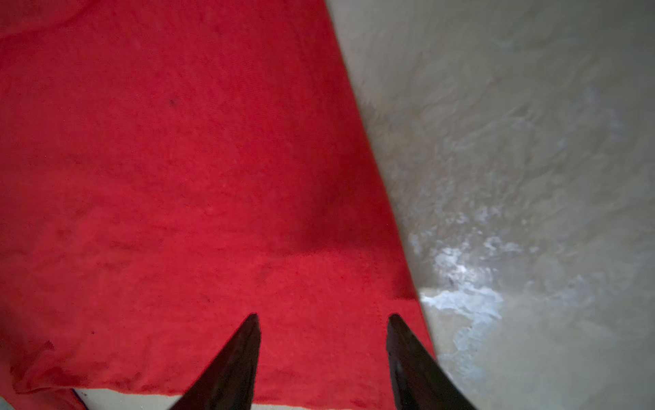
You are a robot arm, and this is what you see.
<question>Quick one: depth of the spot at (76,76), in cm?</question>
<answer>12.2</answer>
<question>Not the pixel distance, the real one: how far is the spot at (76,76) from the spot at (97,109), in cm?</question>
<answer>1.7</answer>
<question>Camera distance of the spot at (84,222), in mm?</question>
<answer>158</answer>
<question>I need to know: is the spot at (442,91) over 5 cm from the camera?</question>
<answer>yes</answer>
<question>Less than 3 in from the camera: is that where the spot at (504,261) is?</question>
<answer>no</answer>
